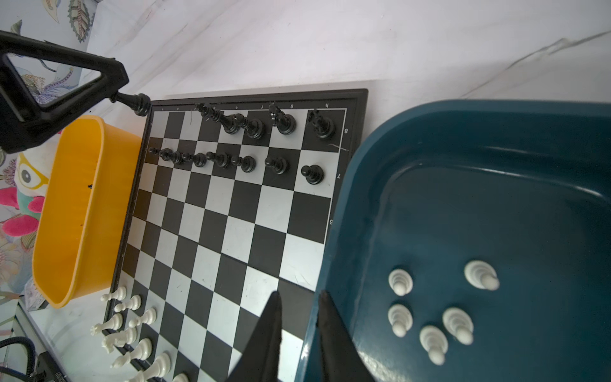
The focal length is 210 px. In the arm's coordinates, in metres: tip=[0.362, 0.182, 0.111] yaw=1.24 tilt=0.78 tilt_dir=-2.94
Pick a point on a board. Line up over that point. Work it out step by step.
Board: at (223, 239)
Spot straight below the gripper: (320, 284)
Error right in the image ~ -0.122 m
Error up in the image ~ 0.017 m
Image right, in the arm's axes = (cos(yaw), sin(yaw)) = (cos(1.24), sin(1.24)) = (0.325, 0.946)
Image up, in the arm's axes = (-sin(yaw), cos(yaw)) = (-0.946, 0.325)
Move = error right * image right + error up * image up = -0.122 * (0.325, 0.946) + 0.017 * (-0.946, 0.325) = (-0.056, -0.110) m
Target = tip + move = (0.362, 0.182) + (-0.056, -0.110) = (0.306, 0.072) m
Length of the move = sqrt((-0.056)**2 + (-0.110)**2) = 0.123 m
Lined up before moving (within 0.02 m)? 0.123 >= 0.02, so no
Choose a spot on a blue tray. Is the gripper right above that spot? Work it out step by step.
Blue tray: at (472, 179)
Spot straight below the gripper: (320, 284)
Error right in the image ~ 0.091 m
Error up in the image ~ 0.060 m
Image right, in the arm's axes = (cos(yaw), sin(yaw)) = (cos(1.24), sin(1.24)) = (0.325, 0.946)
Image up, in the arm's axes = (-sin(yaw), cos(yaw)) = (-0.946, 0.325)
Move = error right * image right + error up * image up = 0.091 * (0.325, 0.946) + 0.060 * (-0.946, 0.325) = (-0.027, 0.106) m
Target = tip + move = (0.362, 0.182) + (-0.027, 0.106) = (0.335, 0.288) m
Length of the move = sqrt((-0.027)**2 + 0.106**2) = 0.109 m
Lined up (within 0.02 m)? 0.109 >= 0.02, so no
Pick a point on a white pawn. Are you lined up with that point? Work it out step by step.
White pawn: at (147, 319)
Spot straight below the gripper: (320, 284)
Error right in the image ~ -0.229 m
Error up in the image ~ -0.069 m
Image right, in the arm's axes = (cos(yaw), sin(yaw)) = (cos(1.24), sin(1.24)) = (0.325, 0.946)
Image up, in the arm's axes = (-sin(yaw), cos(yaw)) = (-0.946, 0.325)
Move = error right * image right + error up * image up = -0.229 * (0.325, 0.946) + (-0.069) * (-0.946, 0.325) = (-0.009, -0.239) m
Target = tip + move = (0.362, 0.182) + (-0.009, -0.239) = (0.353, -0.057) m
Length of the move = sqrt((-0.009)**2 + (-0.239)**2) = 0.239 m
Lined up (within 0.02 m)? 0.239 >= 0.02, so no
